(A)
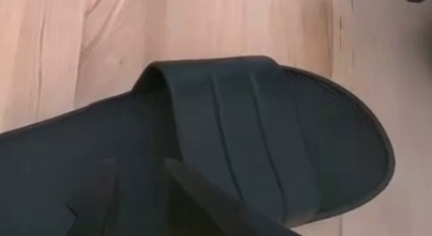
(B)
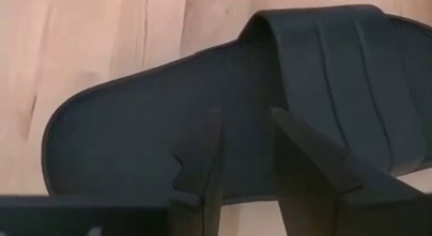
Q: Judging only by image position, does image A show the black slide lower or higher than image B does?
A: lower
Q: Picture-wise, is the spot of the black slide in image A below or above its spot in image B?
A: below
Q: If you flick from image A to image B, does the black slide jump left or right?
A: right
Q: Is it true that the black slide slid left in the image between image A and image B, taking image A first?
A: no
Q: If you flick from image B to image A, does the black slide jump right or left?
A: left
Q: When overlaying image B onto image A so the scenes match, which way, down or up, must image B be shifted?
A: down
